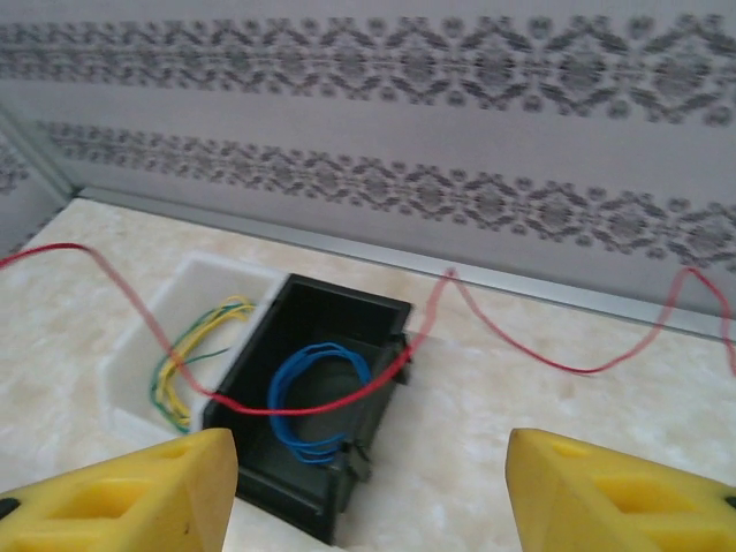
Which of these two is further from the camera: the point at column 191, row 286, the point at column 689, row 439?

the point at column 191, row 286

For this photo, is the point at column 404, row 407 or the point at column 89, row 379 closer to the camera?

the point at column 404, row 407

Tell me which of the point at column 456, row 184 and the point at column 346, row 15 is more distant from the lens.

the point at column 456, row 184

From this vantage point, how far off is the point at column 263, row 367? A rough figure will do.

around 38cm

